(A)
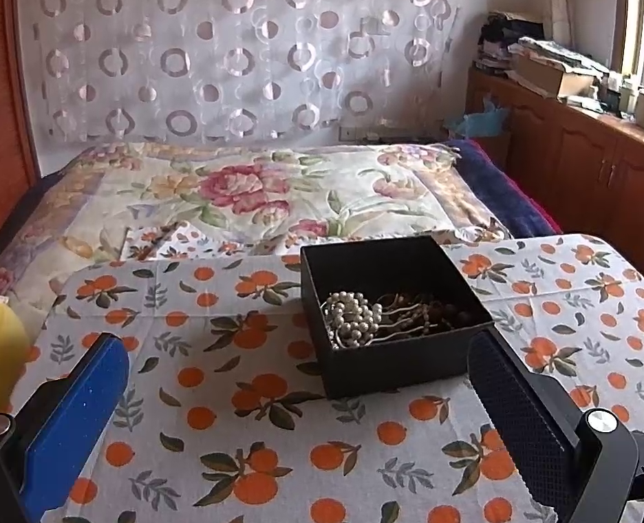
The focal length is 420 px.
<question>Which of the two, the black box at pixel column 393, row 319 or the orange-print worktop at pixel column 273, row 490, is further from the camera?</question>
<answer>black box</answer>
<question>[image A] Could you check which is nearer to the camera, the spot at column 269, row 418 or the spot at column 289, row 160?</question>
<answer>spot at column 269, row 418</answer>
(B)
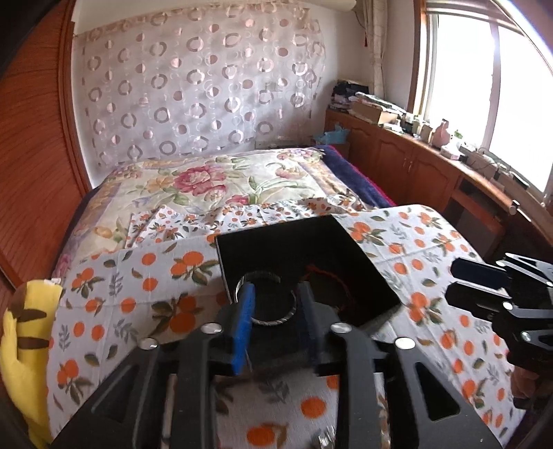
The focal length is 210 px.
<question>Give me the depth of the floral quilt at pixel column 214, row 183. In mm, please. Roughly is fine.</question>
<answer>948</answer>
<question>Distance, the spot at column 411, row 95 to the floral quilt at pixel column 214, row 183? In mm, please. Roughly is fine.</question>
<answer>1822</answer>
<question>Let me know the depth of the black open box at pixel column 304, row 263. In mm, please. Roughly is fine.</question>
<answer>238</answer>
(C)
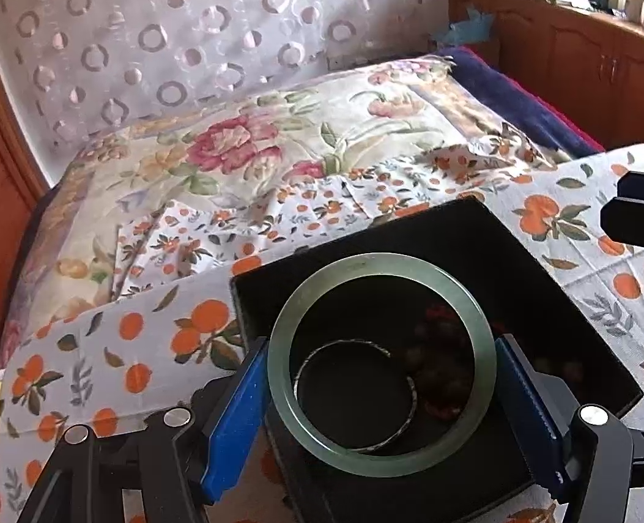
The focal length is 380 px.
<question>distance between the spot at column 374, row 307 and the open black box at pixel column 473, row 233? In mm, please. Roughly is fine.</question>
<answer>63</answer>
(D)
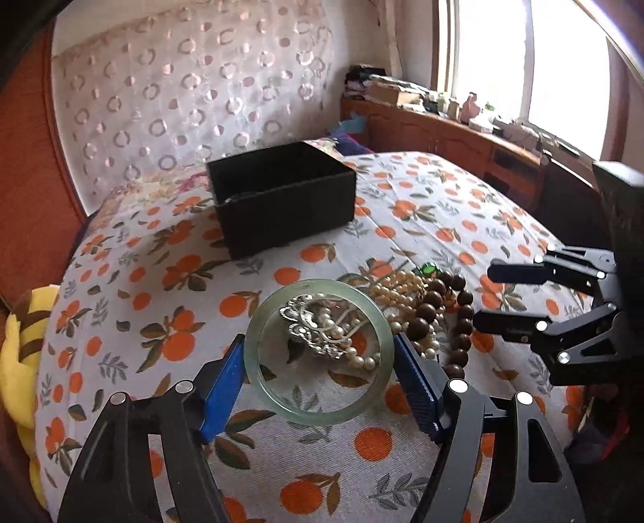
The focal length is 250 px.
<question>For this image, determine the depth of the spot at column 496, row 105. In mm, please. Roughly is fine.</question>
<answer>1094</answer>
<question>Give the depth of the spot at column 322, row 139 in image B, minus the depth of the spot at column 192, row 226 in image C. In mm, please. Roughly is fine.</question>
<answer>970</answer>
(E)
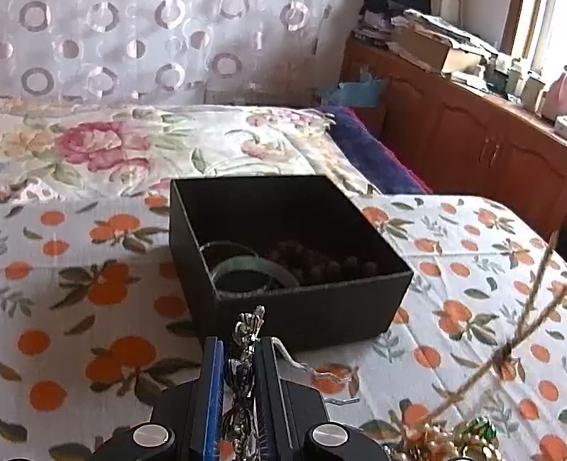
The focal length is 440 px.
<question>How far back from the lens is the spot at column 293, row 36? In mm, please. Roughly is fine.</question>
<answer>2106</answer>
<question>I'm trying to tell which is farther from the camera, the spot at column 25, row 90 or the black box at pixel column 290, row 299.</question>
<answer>spot at column 25, row 90</answer>
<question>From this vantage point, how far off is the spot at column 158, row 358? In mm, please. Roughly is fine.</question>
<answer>241</answer>
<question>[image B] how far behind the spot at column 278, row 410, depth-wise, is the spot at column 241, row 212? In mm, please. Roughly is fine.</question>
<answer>651</answer>
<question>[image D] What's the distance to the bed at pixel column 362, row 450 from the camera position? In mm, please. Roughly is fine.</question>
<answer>107</answer>
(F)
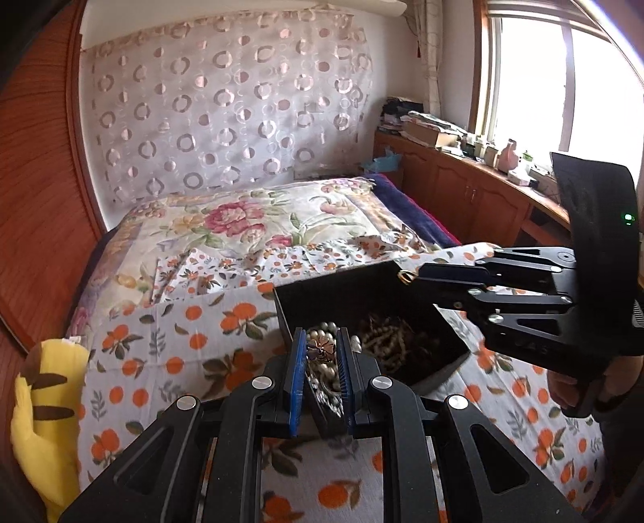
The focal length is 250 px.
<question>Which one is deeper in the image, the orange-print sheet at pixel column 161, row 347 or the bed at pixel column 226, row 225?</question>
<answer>bed</answer>
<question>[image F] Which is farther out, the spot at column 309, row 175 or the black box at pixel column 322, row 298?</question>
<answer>spot at column 309, row 175</answer>
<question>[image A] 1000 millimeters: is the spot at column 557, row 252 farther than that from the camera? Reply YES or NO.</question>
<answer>NO</answer>
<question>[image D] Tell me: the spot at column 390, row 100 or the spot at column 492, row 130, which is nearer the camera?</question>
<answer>spot at column 492, row 130</answer>
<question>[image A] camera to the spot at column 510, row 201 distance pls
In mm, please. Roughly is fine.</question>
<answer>1204</answer>
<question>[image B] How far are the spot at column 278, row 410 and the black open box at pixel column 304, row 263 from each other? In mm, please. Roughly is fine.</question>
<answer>158</answer>
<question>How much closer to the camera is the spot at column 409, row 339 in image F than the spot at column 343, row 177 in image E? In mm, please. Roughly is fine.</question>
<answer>971</answer>
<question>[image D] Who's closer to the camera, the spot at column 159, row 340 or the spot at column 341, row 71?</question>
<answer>spot at column 159, row 340</answer>
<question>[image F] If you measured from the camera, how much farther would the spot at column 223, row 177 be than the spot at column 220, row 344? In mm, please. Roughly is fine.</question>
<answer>1556</answer>
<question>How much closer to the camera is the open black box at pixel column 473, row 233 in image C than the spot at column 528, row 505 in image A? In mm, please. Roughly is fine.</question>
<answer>50</answer>
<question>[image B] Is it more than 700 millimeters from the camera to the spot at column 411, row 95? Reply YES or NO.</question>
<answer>YES</answer>
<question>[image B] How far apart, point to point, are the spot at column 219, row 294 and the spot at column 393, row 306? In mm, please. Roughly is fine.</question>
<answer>168</answer>
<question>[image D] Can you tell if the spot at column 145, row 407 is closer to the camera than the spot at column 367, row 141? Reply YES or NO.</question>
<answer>YES</answer>
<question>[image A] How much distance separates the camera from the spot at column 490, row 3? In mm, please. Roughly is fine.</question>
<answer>1929</answer>
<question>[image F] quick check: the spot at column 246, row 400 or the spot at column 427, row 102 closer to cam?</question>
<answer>spot at column 246, row 400</answer>
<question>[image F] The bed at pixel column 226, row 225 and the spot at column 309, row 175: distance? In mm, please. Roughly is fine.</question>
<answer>1289</answer>
